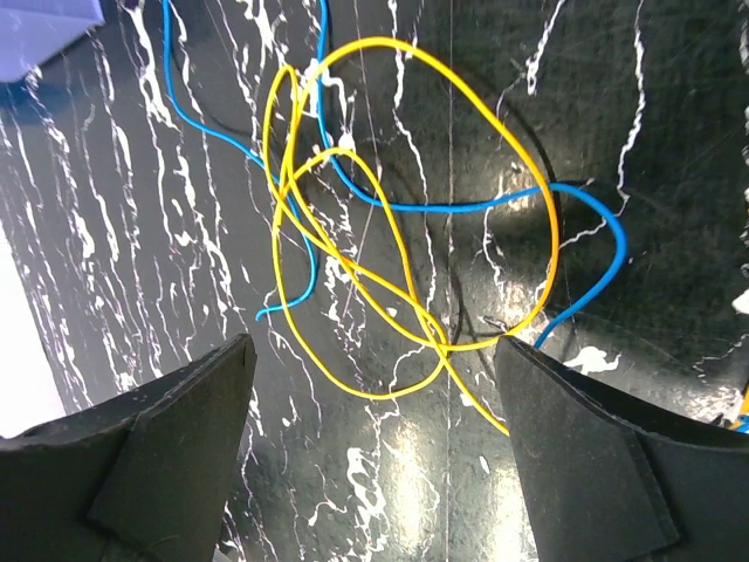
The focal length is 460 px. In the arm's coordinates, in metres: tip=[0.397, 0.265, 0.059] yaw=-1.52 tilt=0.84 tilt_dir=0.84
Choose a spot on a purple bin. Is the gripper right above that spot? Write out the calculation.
Purple bin: pixel (38, 28)
Where the gripper would land: (446, 305)
Offset right in the picture ≈ -0.257 m
Offset up in the picture ≈ 0.128 m
Picture right, in the arm's axes = (cos(yaw), sin(yaw)) = (cos(-1.52), sin(-1.52)) = (0.051, -0.999)
Picture up, in the arm's axes = (-sin(yaw), cos(yaw)) = (0.999, 0.051)
Move = offset right × picture right + offset up × picture up = -0.257 × (0.051, -0.999) + 0.128 × (0.999, 0.051) = (0.115, 0.263) m
New position = tip + move = (0.397, 0.265) + (0.115, 0.263) = (0.512, 0.528) m
Distance to move = √(0.115² + 0.263²) = 0.287 m
Lined up (within 0.02 m)? 0.287 ≥ 0.02, so no
